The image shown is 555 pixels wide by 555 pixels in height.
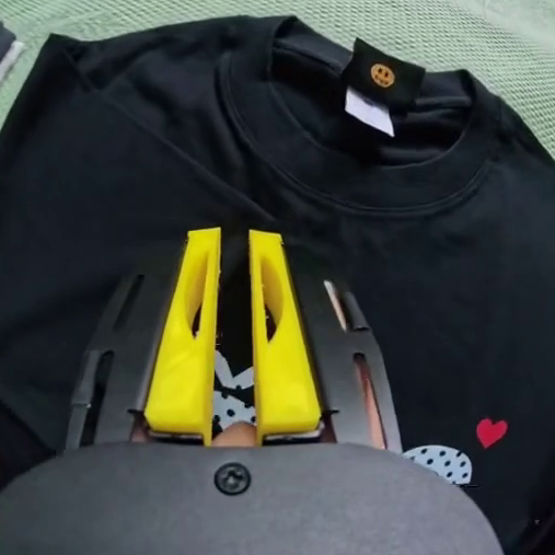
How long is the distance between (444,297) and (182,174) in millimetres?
168

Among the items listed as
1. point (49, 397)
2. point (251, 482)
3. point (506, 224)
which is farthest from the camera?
point (506, 224)

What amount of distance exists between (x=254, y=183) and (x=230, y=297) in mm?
64

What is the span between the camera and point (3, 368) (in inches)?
5.56

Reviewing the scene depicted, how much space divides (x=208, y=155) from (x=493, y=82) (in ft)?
0.782

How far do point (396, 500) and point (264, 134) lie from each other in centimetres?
17.4

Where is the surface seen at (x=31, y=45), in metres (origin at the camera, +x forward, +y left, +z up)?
(0.163, 0.216, 0.204)

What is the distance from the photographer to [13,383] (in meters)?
0.142

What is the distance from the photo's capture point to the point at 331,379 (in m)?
0.072

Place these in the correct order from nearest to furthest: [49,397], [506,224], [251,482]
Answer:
1. [251,482]
2. [49,397]
3. [506,224]

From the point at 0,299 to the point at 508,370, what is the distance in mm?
326

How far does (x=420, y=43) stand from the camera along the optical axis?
0.605 ft

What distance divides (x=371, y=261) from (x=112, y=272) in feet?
0.473

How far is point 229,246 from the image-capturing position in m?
0.160

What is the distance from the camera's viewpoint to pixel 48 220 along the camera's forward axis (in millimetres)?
148

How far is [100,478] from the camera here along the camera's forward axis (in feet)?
0.143

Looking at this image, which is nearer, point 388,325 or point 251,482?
point 251,482

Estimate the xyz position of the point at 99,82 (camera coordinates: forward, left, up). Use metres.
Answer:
(0.157, 0.120, 0.131)

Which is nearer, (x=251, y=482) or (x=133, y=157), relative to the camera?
(x=251, y=482)

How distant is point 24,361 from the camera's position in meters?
0.144

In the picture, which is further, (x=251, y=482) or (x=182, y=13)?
(x=182, y=13)

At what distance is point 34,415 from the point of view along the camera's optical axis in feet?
0.470

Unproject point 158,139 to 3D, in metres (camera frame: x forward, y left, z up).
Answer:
(0.160, 0.070, 0.081)
